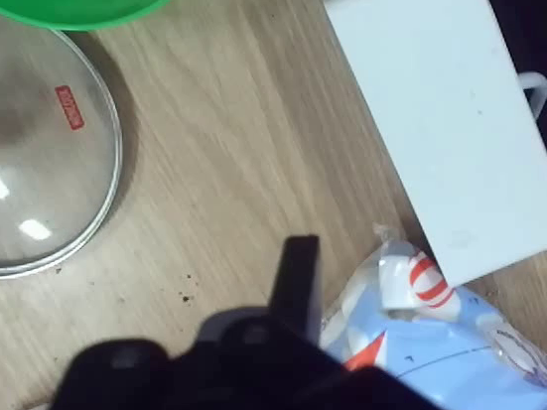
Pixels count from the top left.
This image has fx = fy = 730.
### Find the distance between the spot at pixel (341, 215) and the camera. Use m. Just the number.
0.446

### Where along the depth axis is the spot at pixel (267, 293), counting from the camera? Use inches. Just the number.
18.5

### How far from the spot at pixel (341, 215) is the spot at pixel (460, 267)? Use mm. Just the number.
87

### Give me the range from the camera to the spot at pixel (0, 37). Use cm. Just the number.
43.7

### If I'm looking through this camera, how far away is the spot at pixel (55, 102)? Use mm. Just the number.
445

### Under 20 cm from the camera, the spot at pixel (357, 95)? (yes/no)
No

